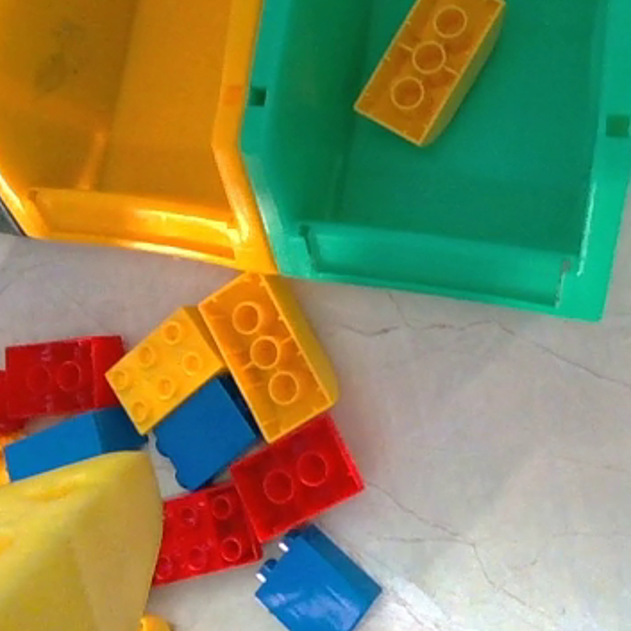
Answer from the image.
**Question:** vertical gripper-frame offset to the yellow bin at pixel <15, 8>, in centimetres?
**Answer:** 2.8 cm up

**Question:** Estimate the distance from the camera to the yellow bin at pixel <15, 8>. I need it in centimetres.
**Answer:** 27.2 cm

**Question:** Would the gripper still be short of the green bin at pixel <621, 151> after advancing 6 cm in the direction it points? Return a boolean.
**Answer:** true

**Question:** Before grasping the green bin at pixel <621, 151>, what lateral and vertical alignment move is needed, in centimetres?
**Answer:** 6.1 cm to the right, then 0.4 cm up

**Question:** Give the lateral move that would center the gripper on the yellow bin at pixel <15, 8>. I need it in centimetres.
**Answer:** 15.2 cm to the left

